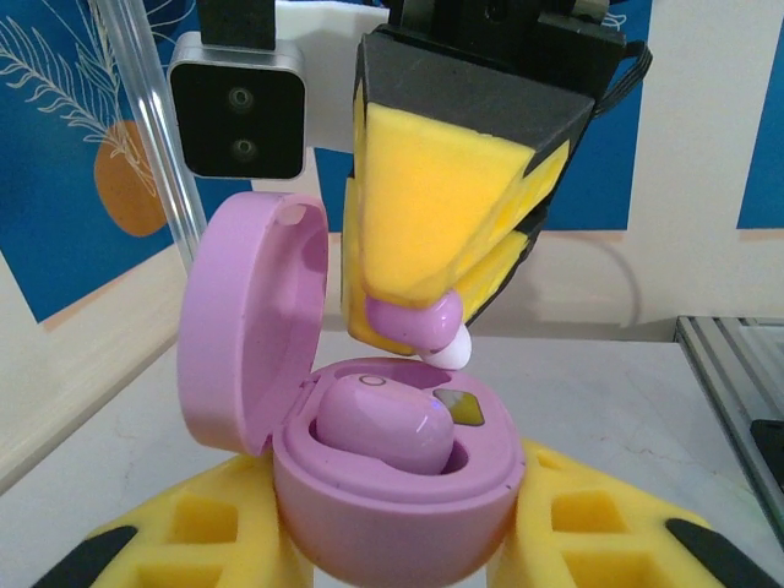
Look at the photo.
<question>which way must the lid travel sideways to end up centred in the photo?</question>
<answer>right</answer>
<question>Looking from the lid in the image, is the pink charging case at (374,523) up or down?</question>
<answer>down</answer>
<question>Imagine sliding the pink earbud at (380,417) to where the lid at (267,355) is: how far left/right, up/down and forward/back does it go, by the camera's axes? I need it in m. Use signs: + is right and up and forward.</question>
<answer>-0.021, 0.006, 0.021</answer>
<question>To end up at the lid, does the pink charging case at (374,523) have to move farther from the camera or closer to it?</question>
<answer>farther</answer>
